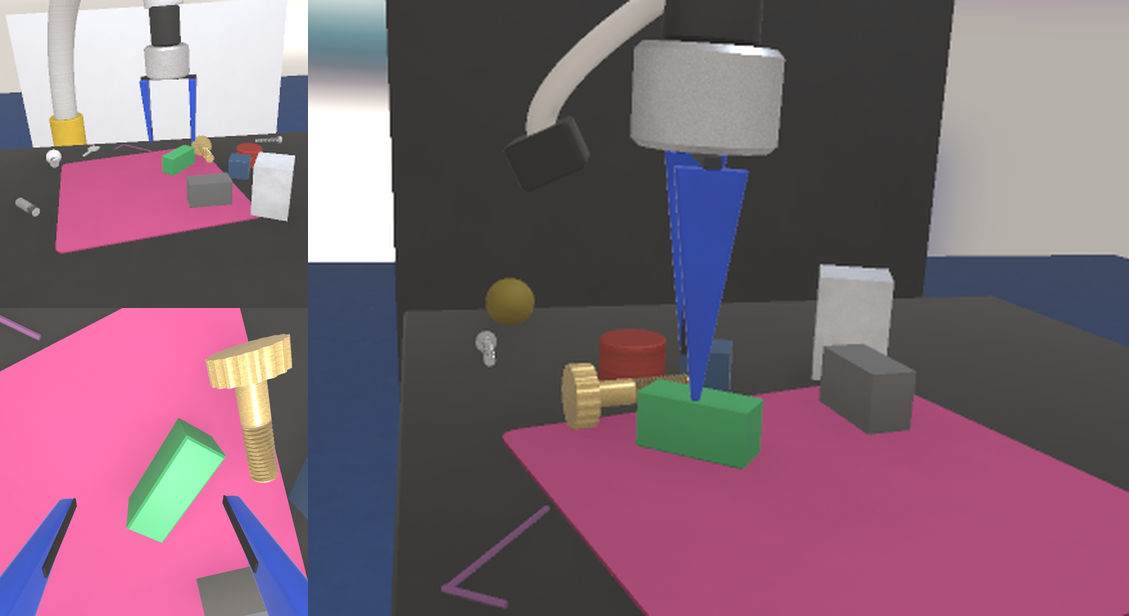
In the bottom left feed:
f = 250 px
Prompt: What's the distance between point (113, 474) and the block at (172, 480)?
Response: Measured point to point, point (113, 474) and the block at (172, 480) are 5.1 cm apart.

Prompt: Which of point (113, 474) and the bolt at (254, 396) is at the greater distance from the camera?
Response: Measured from the camera, the farther of point (113, 474) and the bolt at (254, 396) is point (113, 474).

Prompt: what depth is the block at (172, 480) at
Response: The block at (172, 480) has a depth from the camera of 13.5 cm.

